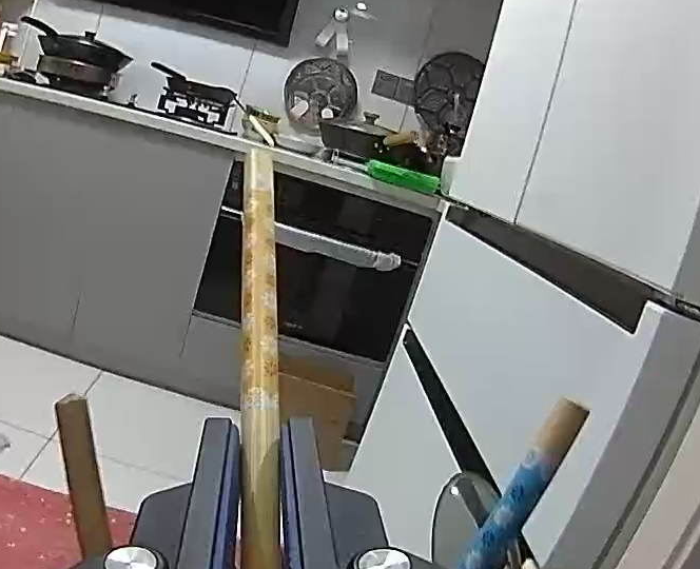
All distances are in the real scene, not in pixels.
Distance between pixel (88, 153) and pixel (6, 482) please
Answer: 1.48 m.
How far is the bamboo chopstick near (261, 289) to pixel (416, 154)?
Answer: 1.82 m.
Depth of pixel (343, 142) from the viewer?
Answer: 1.89 m.
